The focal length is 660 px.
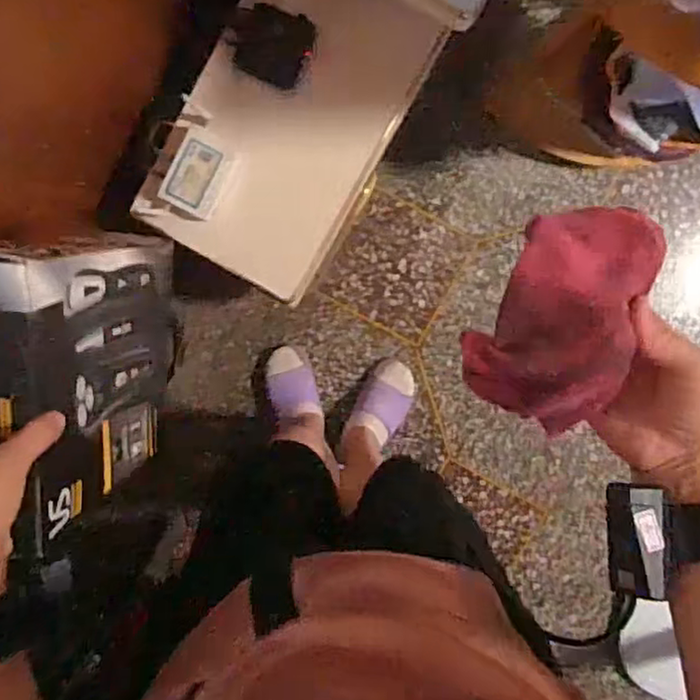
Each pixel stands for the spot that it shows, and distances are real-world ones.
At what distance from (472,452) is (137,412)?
98.5 centimetres

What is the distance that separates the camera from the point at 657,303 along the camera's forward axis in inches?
59.81

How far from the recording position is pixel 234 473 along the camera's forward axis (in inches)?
57.11

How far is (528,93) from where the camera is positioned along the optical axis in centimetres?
136.6

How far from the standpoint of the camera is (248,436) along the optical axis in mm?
1460

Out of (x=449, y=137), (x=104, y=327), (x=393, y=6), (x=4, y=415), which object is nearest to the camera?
(x=4, y=415)

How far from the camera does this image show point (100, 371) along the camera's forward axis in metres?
0.58

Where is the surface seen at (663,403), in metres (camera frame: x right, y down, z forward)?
(0.198, 0.034, 0.439)

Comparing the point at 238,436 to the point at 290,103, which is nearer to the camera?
the point at 290,103

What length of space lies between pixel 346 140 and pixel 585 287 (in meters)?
0.83

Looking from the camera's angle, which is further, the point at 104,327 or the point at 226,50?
the point at 226,50

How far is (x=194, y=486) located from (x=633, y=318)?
118.8cm

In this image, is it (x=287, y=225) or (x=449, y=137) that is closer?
(x=287, y=225)

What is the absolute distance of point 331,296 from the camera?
1.45 meters

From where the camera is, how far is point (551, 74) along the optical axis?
1.34 meters

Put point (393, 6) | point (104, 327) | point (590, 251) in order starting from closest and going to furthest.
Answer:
point (590, 251) < point (104, 327) < point (393, 6)

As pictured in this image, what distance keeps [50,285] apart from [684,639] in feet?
1.64

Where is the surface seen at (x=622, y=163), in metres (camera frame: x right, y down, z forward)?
(0.553, -0.380, 1.399)

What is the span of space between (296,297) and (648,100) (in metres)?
0.62

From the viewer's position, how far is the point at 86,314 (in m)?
0.55

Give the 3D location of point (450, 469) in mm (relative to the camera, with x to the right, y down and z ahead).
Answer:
(222, 268, 1508)

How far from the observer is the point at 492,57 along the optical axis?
4.381ft

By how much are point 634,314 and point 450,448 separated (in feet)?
3.65
